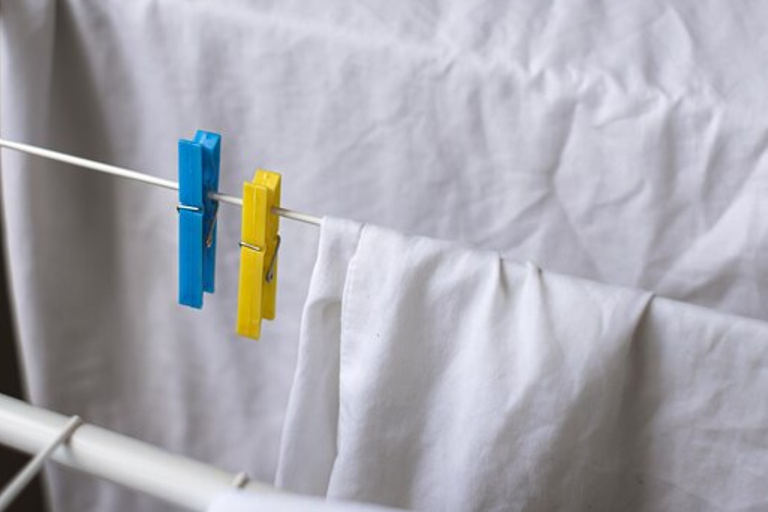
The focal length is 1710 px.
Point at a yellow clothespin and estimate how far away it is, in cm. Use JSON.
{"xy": [258, 253], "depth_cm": 70.0}
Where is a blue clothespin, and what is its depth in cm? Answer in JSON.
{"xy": [198, 214], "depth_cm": 71.0}
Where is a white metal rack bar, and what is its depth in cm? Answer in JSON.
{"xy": [74, 162], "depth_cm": 72.8}
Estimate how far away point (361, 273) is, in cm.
69.4
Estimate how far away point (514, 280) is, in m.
0.69
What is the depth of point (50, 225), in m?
0.90
